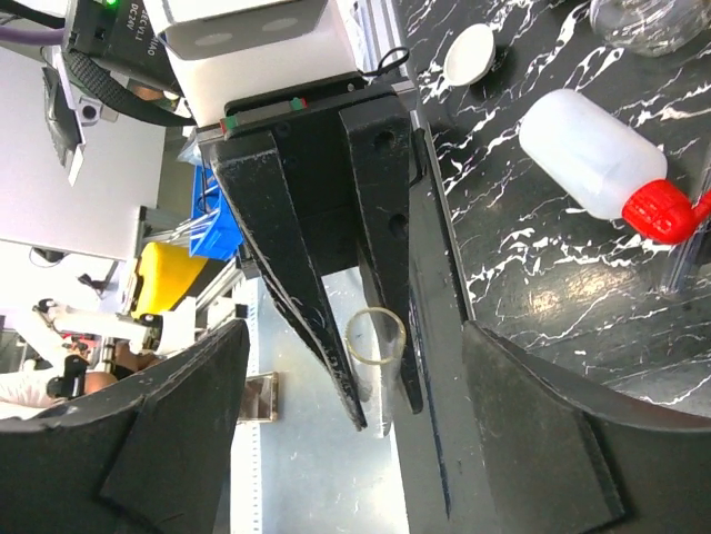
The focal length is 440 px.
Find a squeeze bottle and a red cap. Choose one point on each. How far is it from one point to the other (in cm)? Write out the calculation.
Squeeze bottle: pixel (608, 167), depth ≈ 29.6 cm
Red cap: pixel (660, 211), depth ≈ 27.4 cm
Difference across the image ≈ 4.0 cm
Depth difference = 29.6 - 27.4 = 2.2 cm
Straight-line distance = √(difference across the image² + depth difference²) = √(4.0² + 2.2²) = 4.6 cm
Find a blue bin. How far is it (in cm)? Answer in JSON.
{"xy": [218, 241], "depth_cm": 92.4}
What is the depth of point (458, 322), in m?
0.440
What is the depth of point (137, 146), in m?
2.426
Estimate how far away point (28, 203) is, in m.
1.981
